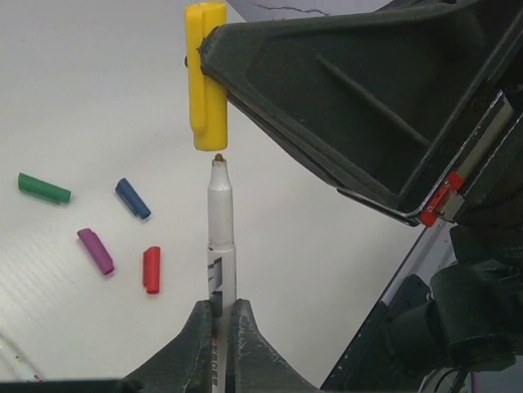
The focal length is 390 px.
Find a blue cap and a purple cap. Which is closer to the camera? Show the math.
Blue cap: pixel (124, 189), depth ≈ 35.7 cm
Purple cap: pixel (88, 238), depth ≈ 32.0 cm
Comparison: 32.0 < 35.7
Closer to the camera: purple cap
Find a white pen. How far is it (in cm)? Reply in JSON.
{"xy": [222, 261], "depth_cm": 13.4}
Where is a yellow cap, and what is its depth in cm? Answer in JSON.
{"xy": [208, 102], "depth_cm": 11.6}
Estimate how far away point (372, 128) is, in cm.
13.2
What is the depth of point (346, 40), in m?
0.120
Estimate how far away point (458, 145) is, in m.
0.128
